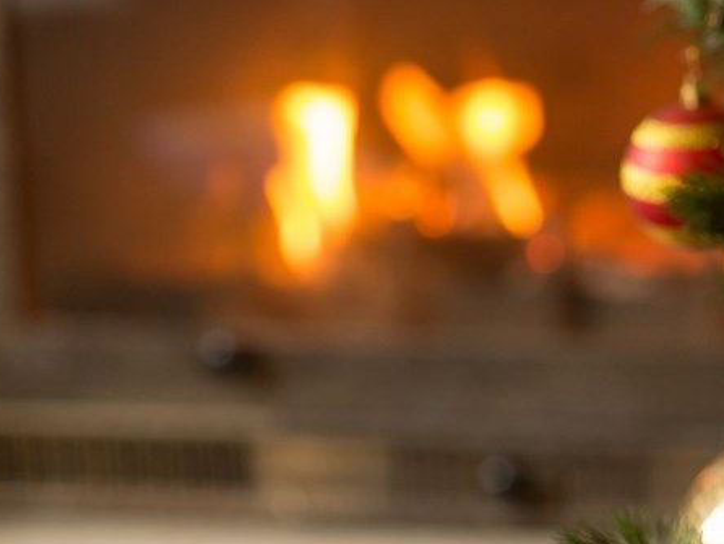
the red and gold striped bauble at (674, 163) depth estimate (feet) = 4.4
